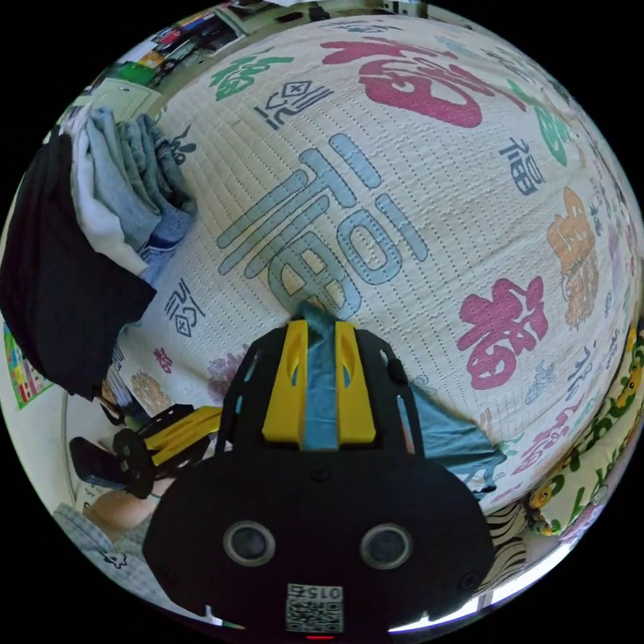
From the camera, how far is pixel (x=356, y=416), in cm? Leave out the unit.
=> 6
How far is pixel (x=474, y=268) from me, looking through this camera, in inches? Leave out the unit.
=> 4
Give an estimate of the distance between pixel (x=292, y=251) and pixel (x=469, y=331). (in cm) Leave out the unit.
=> 14
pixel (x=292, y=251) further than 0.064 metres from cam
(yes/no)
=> Yes
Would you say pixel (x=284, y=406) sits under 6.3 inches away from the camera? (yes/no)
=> Yes
